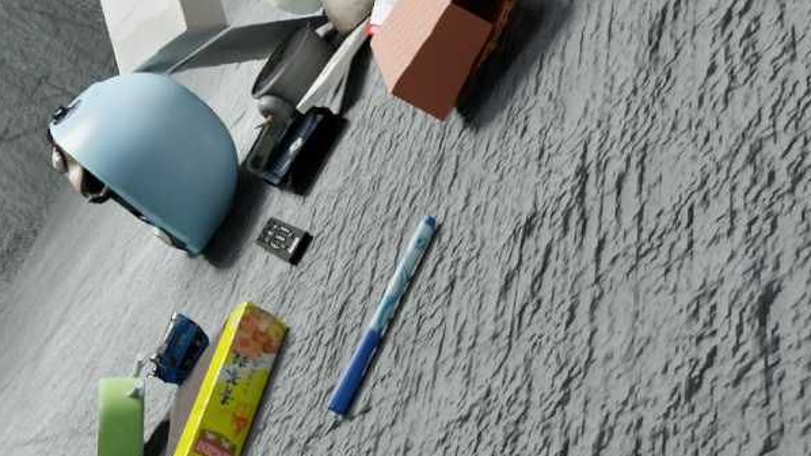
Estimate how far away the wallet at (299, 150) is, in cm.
120.7
